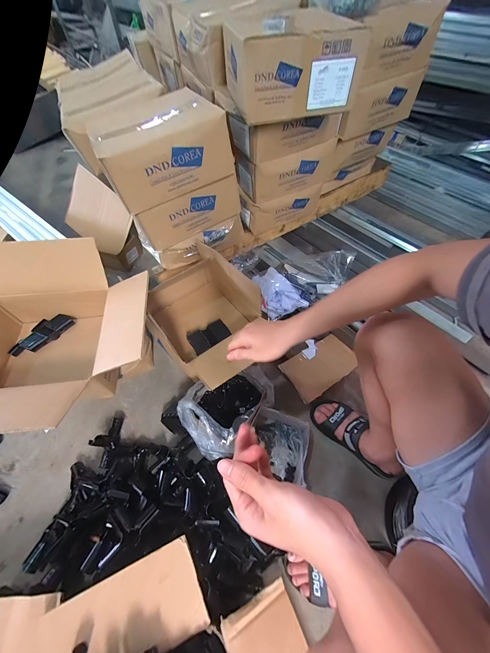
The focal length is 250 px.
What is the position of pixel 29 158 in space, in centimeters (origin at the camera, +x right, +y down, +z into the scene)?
(-143.4, -111.5, 164.4)

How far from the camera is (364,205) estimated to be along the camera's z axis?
4.174 feet

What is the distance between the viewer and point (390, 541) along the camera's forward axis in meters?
0.572

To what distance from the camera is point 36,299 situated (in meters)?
0.701

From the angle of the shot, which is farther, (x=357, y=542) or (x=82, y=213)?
(x=82, y=213)

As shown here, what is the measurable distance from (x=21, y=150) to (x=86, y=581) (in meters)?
2.474

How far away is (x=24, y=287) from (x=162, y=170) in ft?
1.589

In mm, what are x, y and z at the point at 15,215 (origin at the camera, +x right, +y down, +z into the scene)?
(-908, -439, 977)

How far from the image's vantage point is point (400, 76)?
0.745m

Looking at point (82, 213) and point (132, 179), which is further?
point (82, 213)

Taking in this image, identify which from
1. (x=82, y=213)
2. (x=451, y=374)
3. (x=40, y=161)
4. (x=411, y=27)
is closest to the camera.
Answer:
(x=451, y=374)

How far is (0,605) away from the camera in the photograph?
451 mm

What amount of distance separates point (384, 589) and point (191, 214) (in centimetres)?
80.0

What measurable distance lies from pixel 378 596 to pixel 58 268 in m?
0.857

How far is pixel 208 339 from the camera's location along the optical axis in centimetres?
80.7

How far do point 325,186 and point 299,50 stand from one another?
1.846ft

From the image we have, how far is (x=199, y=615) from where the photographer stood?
43.5 centimetres

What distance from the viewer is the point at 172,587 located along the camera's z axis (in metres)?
0.445

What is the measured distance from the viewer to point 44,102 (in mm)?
1664

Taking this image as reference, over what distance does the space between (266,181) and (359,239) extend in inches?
20.29

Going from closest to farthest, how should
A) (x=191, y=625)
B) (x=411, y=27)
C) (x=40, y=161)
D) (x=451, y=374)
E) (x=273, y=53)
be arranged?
1. (x=451, y=374)
2. (x=191, y=625)
3. (x=273, y=53)
4. (x=411, y=27)
5. (x=40, y=161)

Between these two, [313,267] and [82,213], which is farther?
[82,213]

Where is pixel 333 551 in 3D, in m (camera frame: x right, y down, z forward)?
(0.072, 0.184, 0.202)
